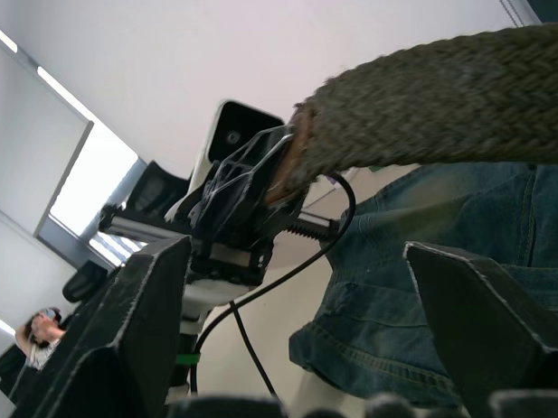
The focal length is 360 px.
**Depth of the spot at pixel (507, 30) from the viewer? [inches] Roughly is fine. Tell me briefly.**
In camera coordinates, the spot at pixel (507, 30) has a depth of 3 inches.

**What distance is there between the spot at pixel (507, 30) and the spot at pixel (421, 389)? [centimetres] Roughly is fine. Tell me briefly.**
The spot at pixel (507, 30) and the spot at pixel (421, 389) are 25 centimetres apart.

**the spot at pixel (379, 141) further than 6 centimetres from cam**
yes

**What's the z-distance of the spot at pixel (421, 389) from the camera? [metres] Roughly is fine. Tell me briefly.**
The spot at pixel (421, 389) lies at roughly 0.25 metres from the camera.

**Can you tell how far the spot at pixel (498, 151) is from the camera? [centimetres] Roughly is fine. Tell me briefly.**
In camera coordinates, the spot at pixel (498, 151) has a depth of 7 centimetres.

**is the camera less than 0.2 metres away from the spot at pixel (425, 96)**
yes

